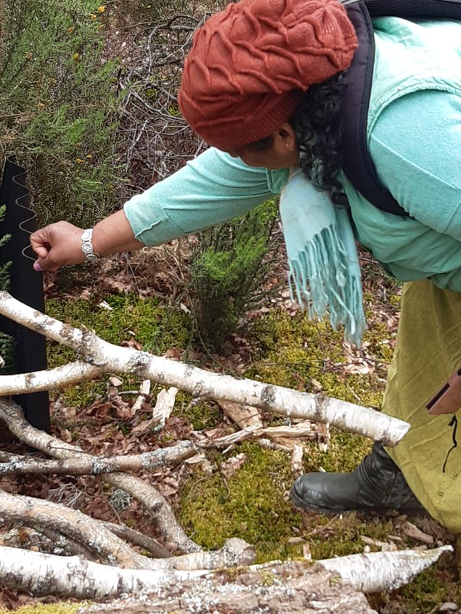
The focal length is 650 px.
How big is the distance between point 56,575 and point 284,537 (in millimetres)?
1188

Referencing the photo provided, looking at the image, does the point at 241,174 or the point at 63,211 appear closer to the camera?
the point at 241,174

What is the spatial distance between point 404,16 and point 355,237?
53 centimetres

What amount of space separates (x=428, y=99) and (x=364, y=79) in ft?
0.46

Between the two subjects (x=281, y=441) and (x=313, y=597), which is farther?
(x=281, y=441)

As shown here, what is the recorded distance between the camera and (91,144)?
362 centimetres

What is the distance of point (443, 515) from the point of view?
221 centimetres

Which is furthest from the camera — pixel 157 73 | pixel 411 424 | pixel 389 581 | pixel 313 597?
pixel 157 73

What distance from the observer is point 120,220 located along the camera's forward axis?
2.09m

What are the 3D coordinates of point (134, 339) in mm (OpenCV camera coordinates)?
(-517, 173, 3557)

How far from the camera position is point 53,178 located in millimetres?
3409

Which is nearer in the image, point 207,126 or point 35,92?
point 207,126

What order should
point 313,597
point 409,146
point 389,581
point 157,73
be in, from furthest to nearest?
point 157,73 → point 389,581 → point 313,597 → point 409,146

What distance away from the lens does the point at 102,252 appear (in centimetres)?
216

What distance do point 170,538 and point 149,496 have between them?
0.59 ft

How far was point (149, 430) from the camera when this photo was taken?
2991mm

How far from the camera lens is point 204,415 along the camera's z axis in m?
3.28

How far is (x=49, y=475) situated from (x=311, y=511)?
3.74 feet

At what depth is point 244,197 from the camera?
1.95 metres

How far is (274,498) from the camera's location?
9.51ft

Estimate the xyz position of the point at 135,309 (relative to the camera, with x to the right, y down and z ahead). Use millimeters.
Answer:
(-538, 13, 3724)

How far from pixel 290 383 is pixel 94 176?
60.1 inches

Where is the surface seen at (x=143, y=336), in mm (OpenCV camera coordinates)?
(-473, 159, 3577)
